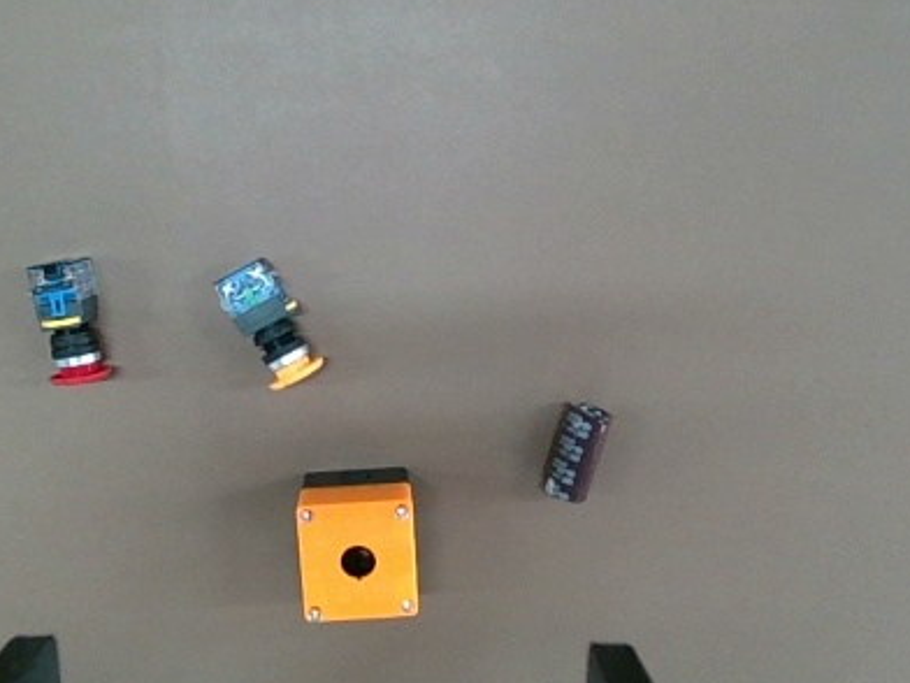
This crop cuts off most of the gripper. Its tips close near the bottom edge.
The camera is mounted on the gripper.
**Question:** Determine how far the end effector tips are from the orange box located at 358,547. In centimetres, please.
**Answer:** 41.4

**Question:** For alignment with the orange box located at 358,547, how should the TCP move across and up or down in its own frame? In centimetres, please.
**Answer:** 0.6 to the left, then 12.0 down

